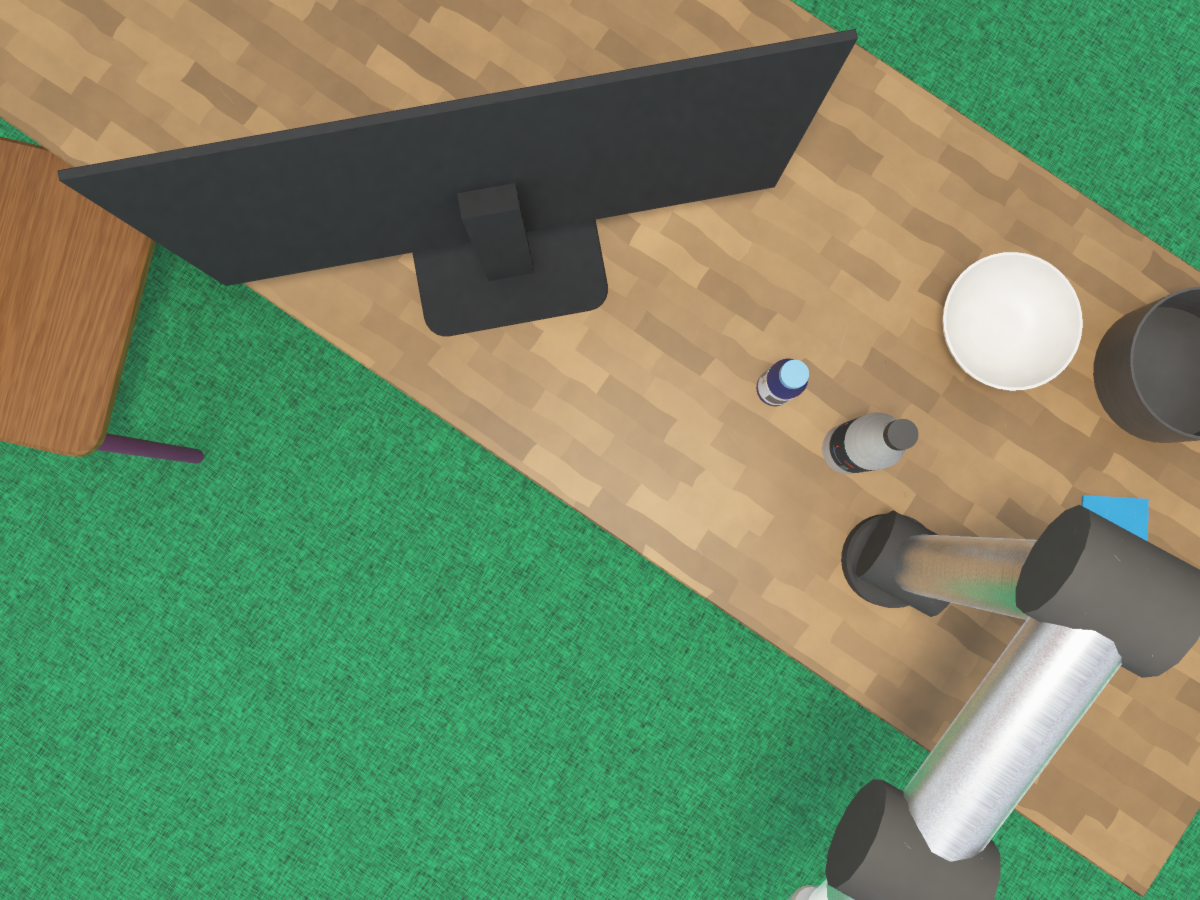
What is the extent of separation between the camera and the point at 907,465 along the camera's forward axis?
129.5 centimetres

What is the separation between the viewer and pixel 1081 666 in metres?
0.71

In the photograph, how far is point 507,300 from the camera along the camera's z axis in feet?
4.24

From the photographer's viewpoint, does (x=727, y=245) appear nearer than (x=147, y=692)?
Yes

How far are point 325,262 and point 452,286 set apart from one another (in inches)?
6.49

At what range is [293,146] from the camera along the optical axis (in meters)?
0.84

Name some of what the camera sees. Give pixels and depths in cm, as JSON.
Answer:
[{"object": "bottle", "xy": [868, 443], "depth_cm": 112.6}, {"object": "monitor", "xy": [482, 173], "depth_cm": 98.8}]

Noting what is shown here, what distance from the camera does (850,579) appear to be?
4.123ft

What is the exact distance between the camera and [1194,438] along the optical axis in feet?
3.96

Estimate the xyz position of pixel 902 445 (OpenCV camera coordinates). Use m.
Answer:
(0.293, -0.004, 1.064)

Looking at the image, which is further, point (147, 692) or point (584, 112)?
point (147, 692)

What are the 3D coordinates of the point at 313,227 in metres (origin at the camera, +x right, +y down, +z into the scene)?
(-0.275, -0.213, 1.054)

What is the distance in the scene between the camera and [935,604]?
1155 millimetres

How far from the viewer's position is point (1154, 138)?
6.955 ft

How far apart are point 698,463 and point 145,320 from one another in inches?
50.45

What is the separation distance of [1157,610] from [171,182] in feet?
2.56

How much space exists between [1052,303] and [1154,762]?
21.50 inches
